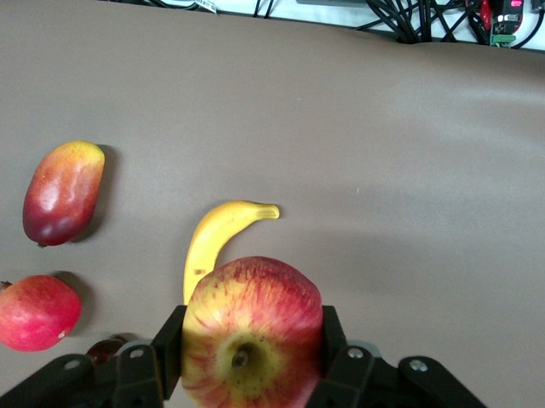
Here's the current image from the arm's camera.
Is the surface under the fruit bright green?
No, it's greyish.

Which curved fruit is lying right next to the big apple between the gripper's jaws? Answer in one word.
Banana

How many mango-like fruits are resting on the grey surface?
There is one mango-like fruit.

Checking: how far is the plain red fruit near <36, 312> from the apple near <252, 331>?
309 millimetres

